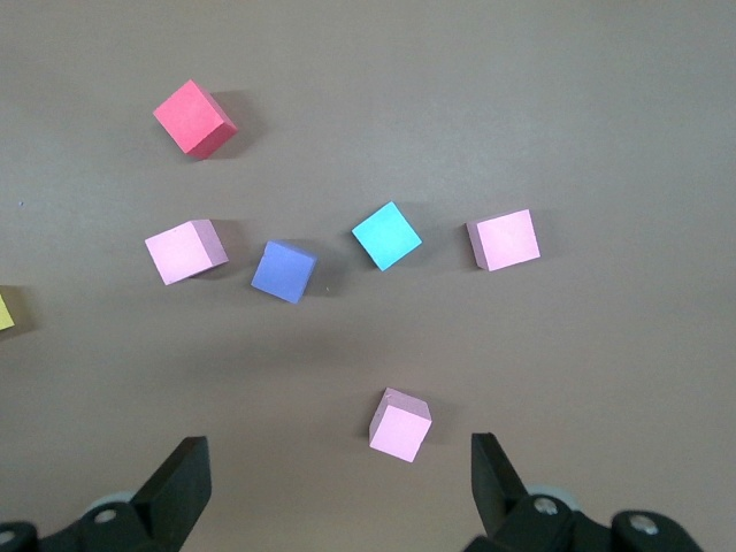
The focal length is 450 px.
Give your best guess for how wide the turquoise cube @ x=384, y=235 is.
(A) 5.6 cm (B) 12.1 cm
(A)
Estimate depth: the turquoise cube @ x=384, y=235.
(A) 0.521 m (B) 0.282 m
(A)
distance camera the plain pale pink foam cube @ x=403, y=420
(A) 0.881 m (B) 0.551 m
(B)
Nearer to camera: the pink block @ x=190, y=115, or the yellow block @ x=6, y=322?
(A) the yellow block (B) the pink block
(B)
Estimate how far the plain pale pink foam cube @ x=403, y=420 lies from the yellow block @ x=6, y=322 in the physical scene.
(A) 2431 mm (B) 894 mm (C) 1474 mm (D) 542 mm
(D)
